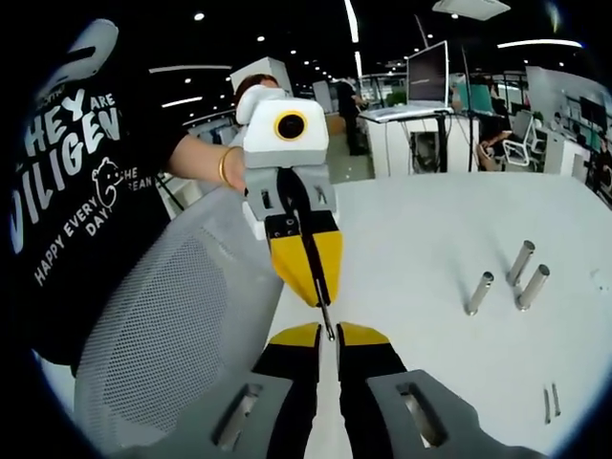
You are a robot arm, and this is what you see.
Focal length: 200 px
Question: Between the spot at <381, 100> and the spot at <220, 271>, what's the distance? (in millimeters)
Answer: 4489 mm.

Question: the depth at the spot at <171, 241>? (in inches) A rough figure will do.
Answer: 8 in.

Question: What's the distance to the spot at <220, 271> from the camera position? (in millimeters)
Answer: 261 mm.

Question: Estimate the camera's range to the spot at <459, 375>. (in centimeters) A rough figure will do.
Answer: 13 cm.

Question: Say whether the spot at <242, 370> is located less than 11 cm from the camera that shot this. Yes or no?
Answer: No.

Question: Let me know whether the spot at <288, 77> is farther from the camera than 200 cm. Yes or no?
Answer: Yes.

